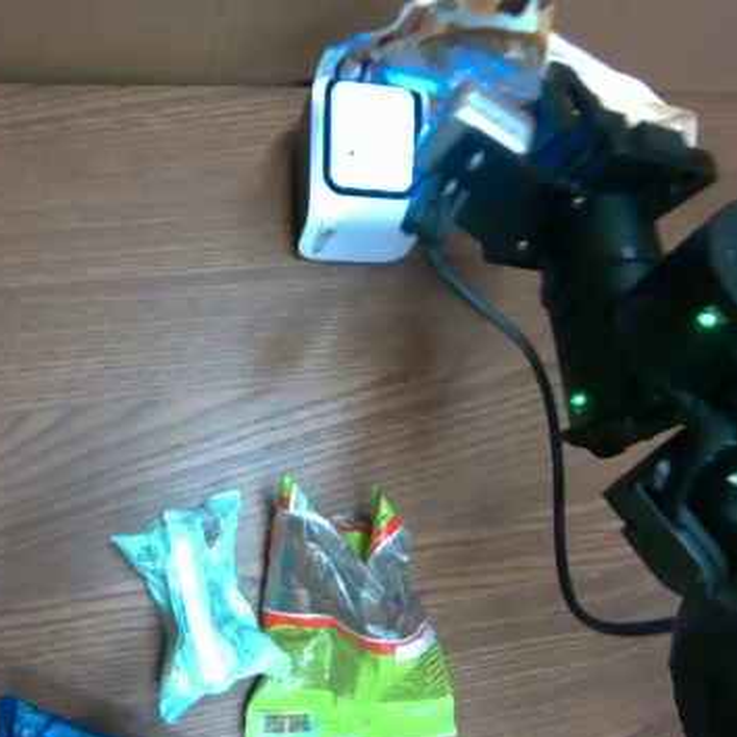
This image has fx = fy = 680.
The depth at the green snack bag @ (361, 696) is 0.428 m.
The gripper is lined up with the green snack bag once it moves 0.034 m to the right and 0.299 m down.
